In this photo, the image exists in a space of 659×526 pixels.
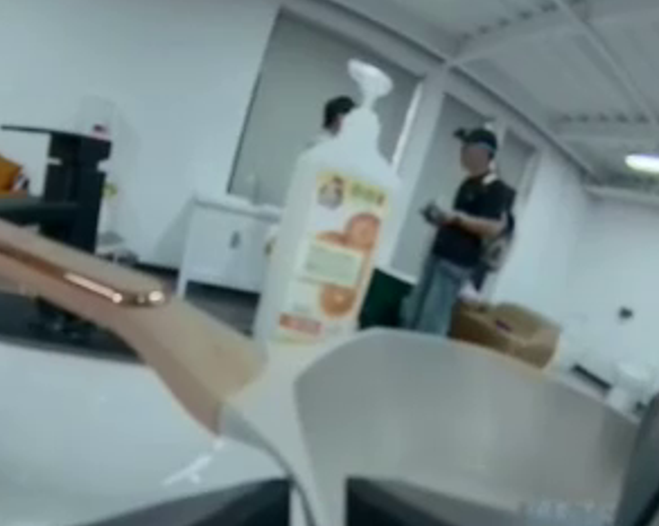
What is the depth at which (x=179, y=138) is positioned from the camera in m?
2.50

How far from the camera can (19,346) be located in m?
0.22

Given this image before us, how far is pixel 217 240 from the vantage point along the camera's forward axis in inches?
91.91

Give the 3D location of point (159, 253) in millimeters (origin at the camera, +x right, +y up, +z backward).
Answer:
(-1396, 99, -2618)

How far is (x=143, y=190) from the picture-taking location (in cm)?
247.2

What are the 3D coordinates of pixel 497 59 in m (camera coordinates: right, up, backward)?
(1.559, 1.938, -2.834)

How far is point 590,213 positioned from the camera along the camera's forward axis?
4.00 metres

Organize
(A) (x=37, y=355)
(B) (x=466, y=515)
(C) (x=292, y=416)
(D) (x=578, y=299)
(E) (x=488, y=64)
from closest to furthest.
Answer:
(B) (x=466, y=515), (C) (x=292, y=416), (A) (x=37, y=355), (E) (x=488, y=64), (D) (x=578, y=299)

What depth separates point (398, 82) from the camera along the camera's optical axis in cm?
306.8

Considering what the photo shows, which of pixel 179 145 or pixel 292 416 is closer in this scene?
pixel 292 416

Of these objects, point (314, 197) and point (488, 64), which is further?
point (488, 64)

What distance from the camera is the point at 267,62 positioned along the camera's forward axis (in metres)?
2.65

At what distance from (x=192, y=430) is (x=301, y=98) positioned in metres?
3.01

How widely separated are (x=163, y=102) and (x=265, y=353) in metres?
2.87

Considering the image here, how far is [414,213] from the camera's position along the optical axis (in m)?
3.37

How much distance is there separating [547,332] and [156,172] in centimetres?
331.6

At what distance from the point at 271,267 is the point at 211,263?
7.119 feet

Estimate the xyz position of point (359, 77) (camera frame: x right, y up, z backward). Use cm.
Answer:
(2.9, 17.6, -30.8)

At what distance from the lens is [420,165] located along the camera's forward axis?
3.26 m

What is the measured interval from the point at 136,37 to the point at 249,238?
1827mm

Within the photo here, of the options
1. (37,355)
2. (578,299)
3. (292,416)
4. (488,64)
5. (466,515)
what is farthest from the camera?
(578,299)

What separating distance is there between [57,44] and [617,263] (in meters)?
6.09

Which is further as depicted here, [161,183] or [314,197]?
[161,183]
